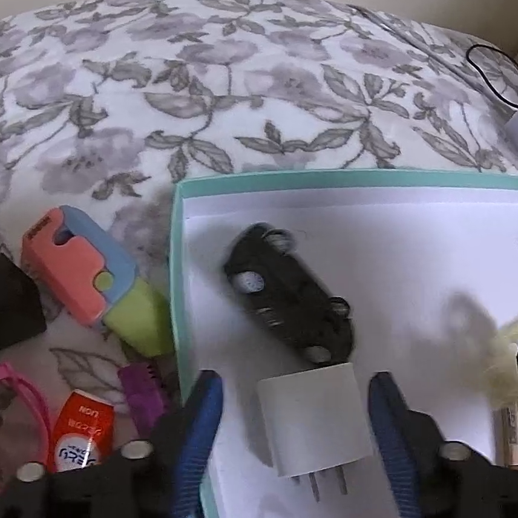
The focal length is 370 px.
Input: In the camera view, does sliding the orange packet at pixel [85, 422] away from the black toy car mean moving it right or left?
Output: Left
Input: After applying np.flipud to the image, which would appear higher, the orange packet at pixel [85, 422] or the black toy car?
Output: The orange packet
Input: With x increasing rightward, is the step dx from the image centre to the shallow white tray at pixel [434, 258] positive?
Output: Yes
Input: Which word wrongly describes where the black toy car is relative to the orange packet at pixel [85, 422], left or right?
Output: Left
